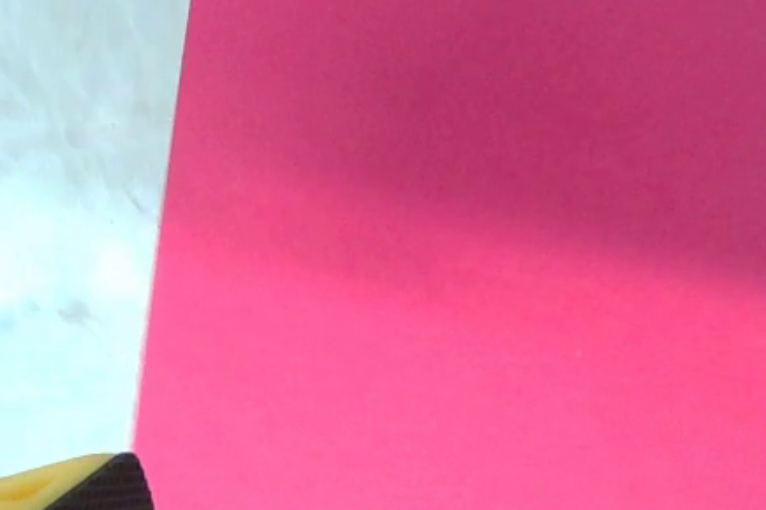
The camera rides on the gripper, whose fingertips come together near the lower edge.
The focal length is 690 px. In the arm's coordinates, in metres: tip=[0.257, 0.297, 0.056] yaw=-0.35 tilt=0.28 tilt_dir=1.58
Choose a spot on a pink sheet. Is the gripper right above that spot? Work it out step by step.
Pink sheet: at (573, 224)
Where the gripper would land: (501, 353)
Error right in the picture ≈ 0.015 m
Error up in the picture ≈ 0.027 m
Picture right, in the arm's axes = (cos(yaw), sin(yaw)) = (cos(-0.35), sin(-0.35)) = (0.939, -0.343)
Picture up, in the arm's axes = (-sin(yaw), cos(yaw)) = (0.343, 0.939)
Move = error right × picture right + error up × picture up = 0.015 × (0.939, -0.343) + 0.027 × (0.343, 0.939) = (0.023, 0.020) m
New position = tip + move = (0.257, 0.297) + (0.023, 0.020) = (0.280, 0.317) m
Distance to move = √(0.023² + 0.020²) = 0.030 m
Lined up (within 0.02 m)? 0.030 ≥ 0.02, so no
